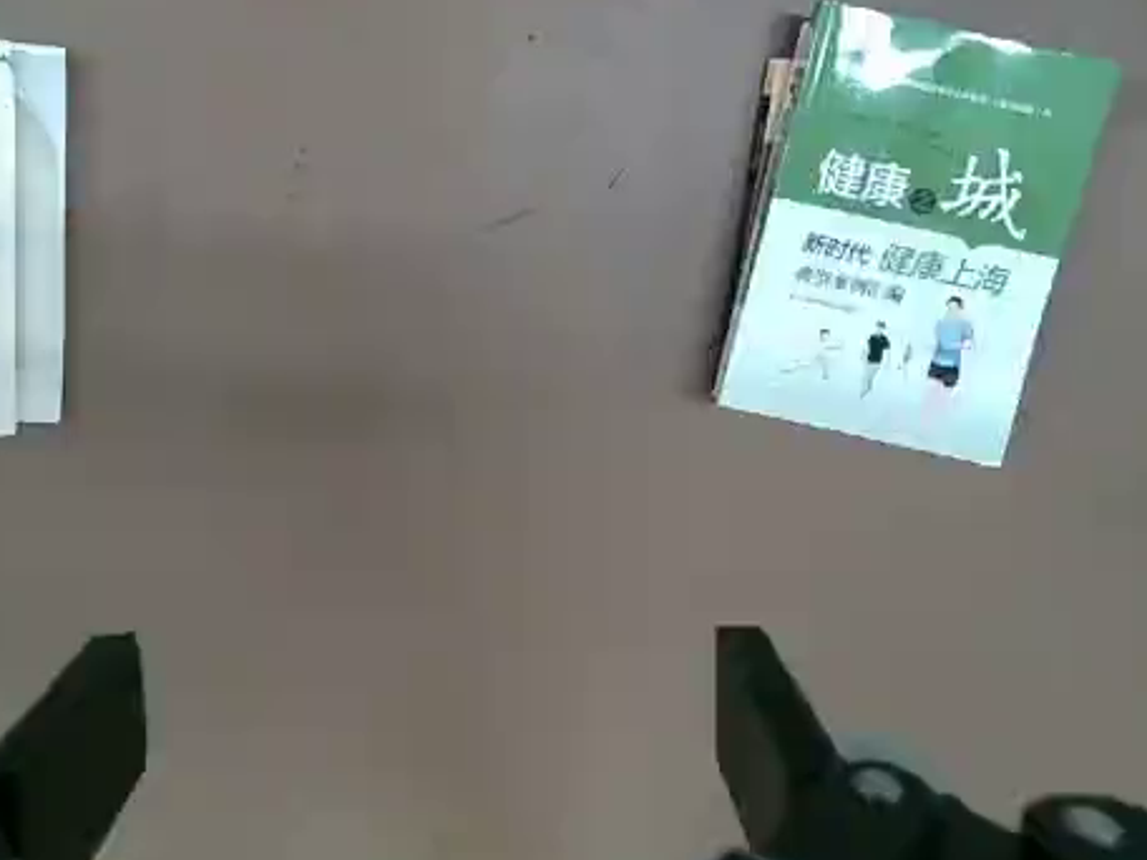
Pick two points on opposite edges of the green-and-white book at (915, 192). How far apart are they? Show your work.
Real size ≈ 23.7 cm
Edge pixels: (861, 436), (953, 28)
Size in the image = √((953 − 861)² + (436 − 28)²) = 418 px
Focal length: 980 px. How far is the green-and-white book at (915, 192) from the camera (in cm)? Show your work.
Depth = focal length × real size ÷ size in the image = 980 × 23.7 ÷ 418 = 55.6 cm
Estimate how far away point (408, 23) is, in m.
0.585
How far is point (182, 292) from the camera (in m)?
0.614
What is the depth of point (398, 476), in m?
0.628
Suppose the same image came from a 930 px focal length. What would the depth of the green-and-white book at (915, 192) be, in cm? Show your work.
Depth = focal length × real size ÷ size in the image = 930 × 23.7 ÷ 418 = 52.7 cm
